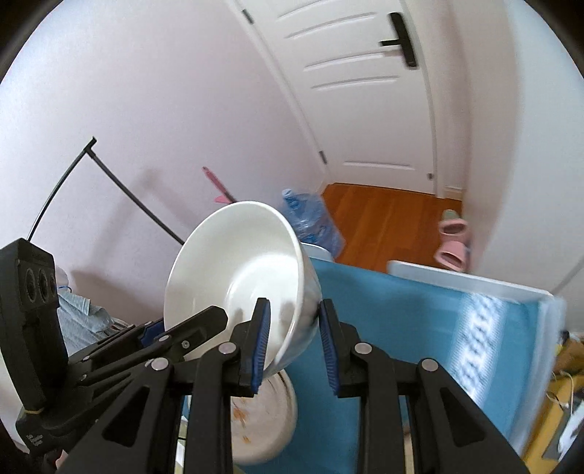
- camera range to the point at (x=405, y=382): 0.062 meters.
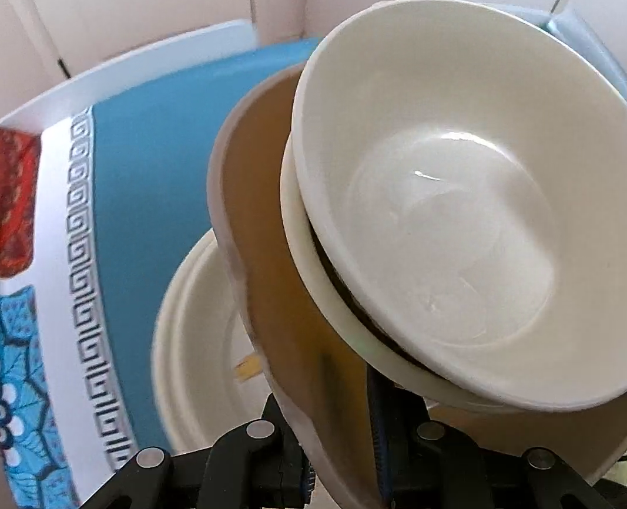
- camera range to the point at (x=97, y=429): 0.198 meters.
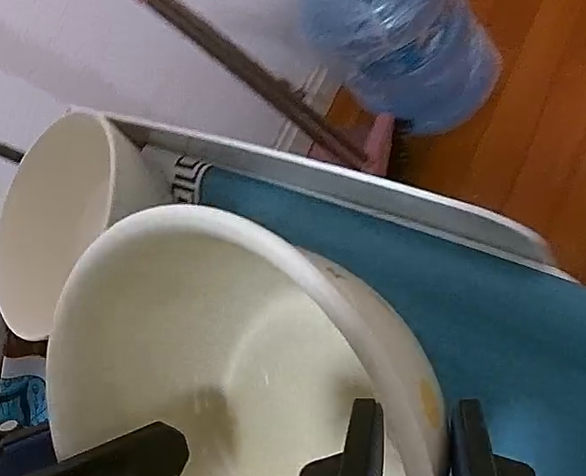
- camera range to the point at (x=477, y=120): 0.961 meters.
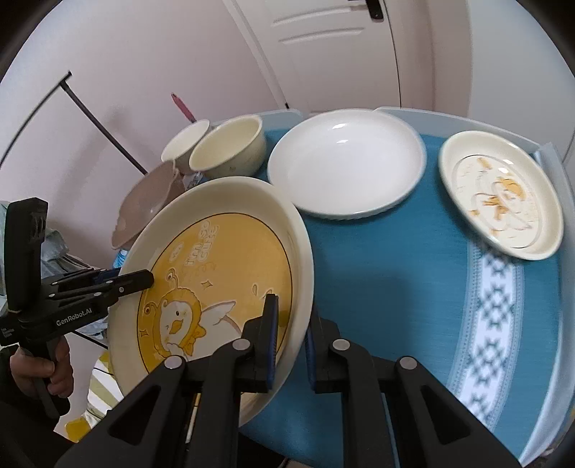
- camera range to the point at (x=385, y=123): 0.229 meters.
